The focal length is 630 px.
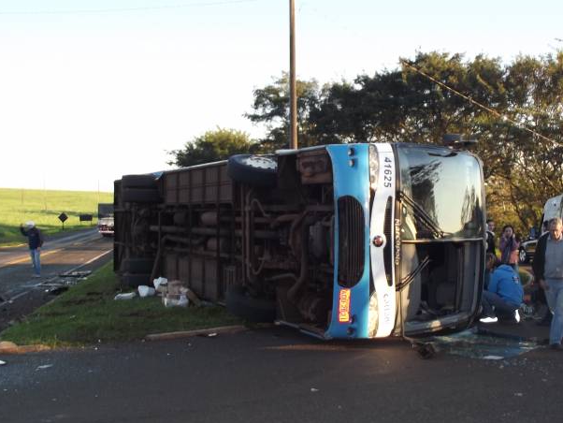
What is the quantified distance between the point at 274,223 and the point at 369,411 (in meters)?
3.71

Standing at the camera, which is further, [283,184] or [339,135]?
[339,135]

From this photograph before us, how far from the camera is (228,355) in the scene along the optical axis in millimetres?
7606

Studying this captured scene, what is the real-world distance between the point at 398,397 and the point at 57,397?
10.5 ft

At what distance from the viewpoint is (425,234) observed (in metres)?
7.56

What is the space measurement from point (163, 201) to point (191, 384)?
290 inches

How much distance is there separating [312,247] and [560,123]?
17466 millimetres

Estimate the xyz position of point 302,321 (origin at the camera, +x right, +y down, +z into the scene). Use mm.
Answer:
(285, 1482, 8429)

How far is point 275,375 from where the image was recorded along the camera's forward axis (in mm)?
6563

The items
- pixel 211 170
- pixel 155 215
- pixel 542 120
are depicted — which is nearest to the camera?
pixel 211 170

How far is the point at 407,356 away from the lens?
23.8 ft

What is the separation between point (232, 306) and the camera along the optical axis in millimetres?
8958

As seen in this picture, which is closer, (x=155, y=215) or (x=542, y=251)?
(x=542, y=251)

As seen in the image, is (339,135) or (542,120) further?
(339,135)

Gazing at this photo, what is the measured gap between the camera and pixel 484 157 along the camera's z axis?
78.7 ft

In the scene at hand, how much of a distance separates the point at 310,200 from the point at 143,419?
3.82 m

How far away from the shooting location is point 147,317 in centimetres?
1004

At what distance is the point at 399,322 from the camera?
7393 millimetres

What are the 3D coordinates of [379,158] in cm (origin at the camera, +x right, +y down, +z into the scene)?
(115, -62, 731)

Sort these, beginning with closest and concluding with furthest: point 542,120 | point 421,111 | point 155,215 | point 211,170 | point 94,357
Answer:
point 94,357 < point 211,170 < point 155,215 < point 542,120 < point 421,111

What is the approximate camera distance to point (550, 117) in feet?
74.8

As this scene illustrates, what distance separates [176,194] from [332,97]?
63.4ft

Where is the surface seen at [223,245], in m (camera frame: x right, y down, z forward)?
(-0.93, 0.55, 10.20)
